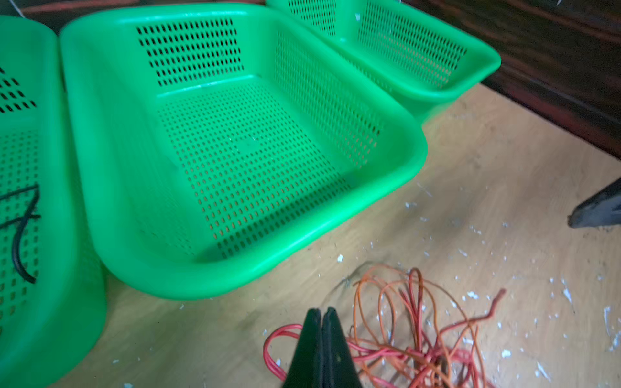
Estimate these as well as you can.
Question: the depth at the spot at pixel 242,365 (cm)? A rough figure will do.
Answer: 18 cm.

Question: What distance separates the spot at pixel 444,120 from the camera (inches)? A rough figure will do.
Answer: 16 in.

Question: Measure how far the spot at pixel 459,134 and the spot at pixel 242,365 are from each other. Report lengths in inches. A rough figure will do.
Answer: 18 in.

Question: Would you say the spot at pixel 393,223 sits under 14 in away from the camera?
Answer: Yes.

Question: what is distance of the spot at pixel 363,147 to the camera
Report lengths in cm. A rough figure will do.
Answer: 27 cm.

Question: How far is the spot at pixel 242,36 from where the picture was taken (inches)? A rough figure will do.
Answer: 14 in.

